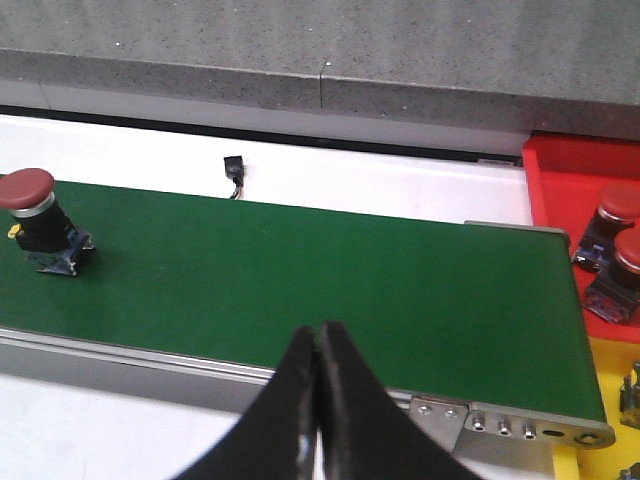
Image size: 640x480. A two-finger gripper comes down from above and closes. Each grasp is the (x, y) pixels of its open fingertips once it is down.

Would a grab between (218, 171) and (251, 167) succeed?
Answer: Yes

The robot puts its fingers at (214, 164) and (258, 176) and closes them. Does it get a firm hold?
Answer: Yes

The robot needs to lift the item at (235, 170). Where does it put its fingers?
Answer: [[218, 163], [253, 179]]

